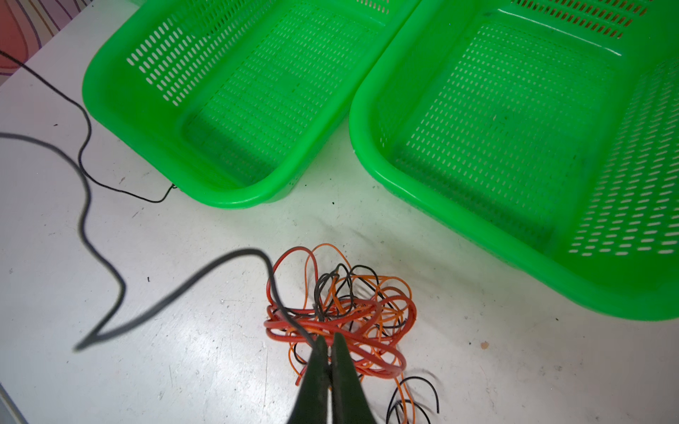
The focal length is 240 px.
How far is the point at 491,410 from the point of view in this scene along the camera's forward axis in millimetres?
214

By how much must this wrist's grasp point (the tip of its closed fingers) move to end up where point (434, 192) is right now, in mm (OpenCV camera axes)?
(82, -63, 84)

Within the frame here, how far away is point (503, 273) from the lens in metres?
0.245

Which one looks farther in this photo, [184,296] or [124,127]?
[184,296]

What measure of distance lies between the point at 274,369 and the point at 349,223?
0.161 m

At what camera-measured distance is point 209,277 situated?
0.897ft

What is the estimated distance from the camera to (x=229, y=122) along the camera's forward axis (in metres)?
0.327

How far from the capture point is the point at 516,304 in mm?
236

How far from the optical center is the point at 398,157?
0.291 meters

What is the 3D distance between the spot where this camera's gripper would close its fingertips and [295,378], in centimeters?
17.9

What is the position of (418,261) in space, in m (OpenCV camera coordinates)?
(0.100, 0.051, 0.256)

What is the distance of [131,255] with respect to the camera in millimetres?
290

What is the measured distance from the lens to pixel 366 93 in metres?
0.209

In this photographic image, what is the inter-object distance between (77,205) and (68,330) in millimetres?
148

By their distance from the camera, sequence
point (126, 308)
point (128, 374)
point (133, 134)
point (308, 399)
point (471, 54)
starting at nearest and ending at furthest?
point (308, 399) → point (133, 134) → point (128, 374) → point (126, 308) → point (471, 54)

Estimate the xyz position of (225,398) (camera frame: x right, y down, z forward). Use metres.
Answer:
(-0.100, 0.176, 0.237)

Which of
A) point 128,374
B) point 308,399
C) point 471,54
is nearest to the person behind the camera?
point 308,399

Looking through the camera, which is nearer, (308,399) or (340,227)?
(308,399)

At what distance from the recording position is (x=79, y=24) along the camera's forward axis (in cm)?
42.9

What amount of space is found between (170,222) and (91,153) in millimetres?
175

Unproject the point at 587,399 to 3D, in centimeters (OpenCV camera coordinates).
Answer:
(23.1, 15.6, 21.0)

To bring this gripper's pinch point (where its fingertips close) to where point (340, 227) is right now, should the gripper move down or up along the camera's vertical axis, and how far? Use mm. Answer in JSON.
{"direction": "up", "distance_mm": 32}

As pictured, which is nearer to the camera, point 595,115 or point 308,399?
point 308,399

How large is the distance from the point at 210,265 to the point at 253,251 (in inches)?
2.07

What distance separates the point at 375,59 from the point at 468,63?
189 mm

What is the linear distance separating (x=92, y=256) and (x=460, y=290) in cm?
43.2

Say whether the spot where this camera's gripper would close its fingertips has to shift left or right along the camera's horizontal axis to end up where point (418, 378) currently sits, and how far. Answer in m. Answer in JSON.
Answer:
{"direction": "right", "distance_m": 0.088}
